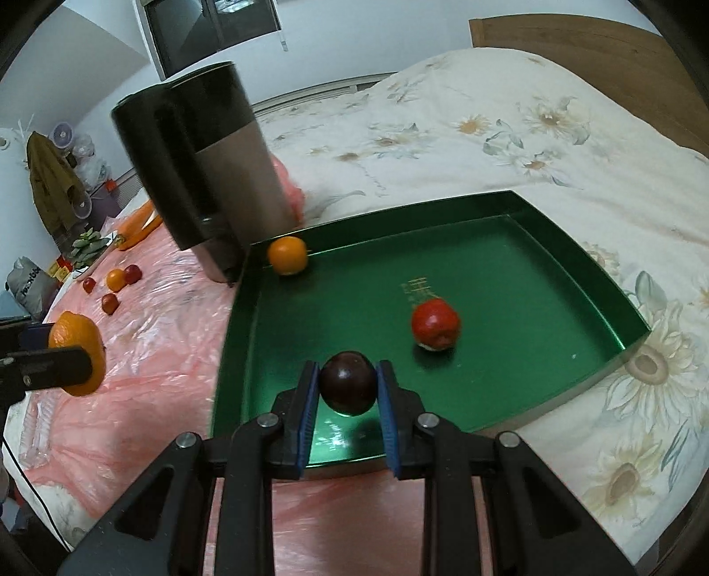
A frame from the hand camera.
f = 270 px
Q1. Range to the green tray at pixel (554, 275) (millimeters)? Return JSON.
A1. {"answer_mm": 196}

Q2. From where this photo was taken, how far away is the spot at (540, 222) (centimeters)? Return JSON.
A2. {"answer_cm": 21.8}

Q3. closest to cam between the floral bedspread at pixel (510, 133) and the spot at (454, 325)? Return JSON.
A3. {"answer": "spot at (454, 325)"}

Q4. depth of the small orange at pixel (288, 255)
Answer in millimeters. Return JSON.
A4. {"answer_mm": 244}

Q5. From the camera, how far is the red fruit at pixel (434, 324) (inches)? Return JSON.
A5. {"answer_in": 6.2}

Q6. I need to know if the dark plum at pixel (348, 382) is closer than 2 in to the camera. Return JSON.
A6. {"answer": false}

